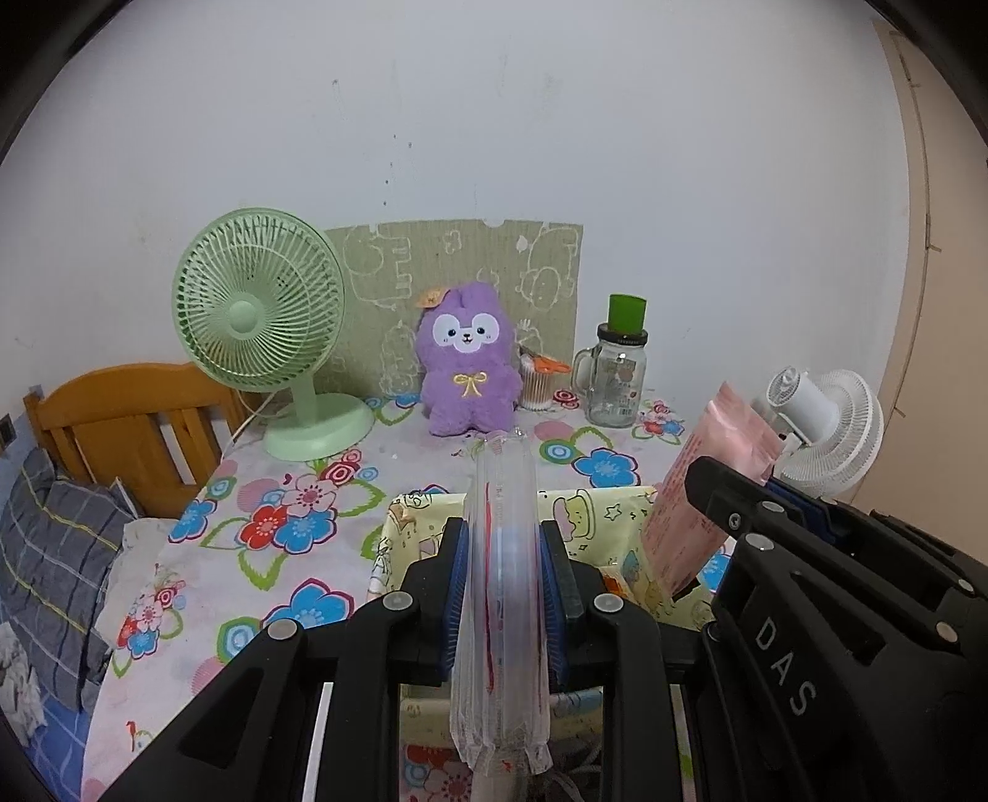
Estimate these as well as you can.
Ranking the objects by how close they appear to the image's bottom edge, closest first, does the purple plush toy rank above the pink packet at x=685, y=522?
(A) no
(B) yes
A
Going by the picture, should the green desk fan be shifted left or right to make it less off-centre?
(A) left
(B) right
B
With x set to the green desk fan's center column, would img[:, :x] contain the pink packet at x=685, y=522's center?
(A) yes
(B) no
B
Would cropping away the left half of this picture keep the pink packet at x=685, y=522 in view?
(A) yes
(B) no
A
